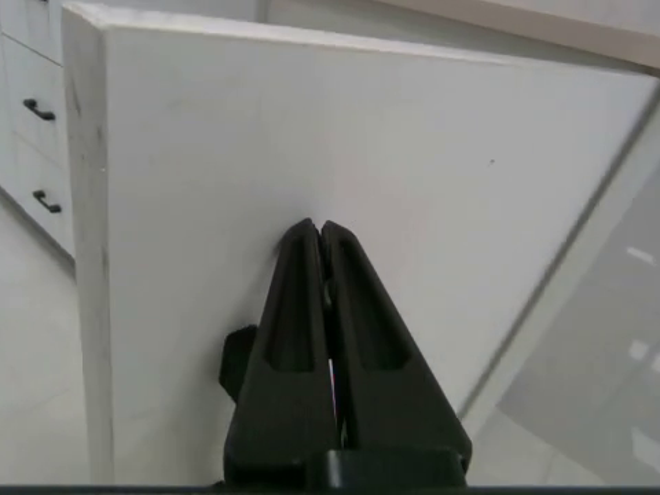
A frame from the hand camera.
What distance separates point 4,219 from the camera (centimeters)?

126.6 centimeters

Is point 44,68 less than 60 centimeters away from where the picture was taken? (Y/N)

N

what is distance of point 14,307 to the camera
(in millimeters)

971 millimeters

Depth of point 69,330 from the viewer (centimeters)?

94.9 centimeters

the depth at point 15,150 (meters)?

1.016 meters

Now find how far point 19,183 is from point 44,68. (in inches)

16.1 inches

